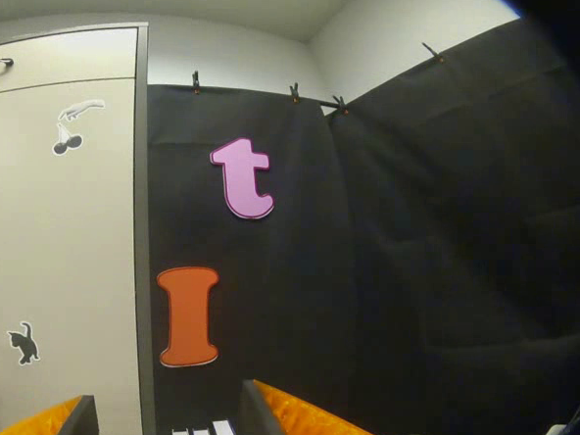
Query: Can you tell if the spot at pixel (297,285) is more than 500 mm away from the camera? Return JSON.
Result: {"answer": true}
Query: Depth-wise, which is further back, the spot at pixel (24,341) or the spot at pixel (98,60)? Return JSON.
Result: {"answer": "spot at pixel (98,60)"}
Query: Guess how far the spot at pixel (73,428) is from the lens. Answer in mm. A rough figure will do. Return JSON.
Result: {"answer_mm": 72}
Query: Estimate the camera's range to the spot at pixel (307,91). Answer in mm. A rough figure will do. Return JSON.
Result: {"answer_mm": 1154}
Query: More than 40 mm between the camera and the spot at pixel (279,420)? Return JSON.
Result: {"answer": true}
